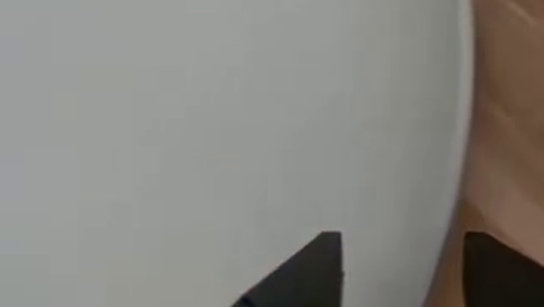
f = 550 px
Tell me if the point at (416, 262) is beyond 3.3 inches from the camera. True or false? True.
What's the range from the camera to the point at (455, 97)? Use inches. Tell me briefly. About 5.0 inches.
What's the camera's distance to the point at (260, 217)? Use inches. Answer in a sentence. That's 5.8 inches.
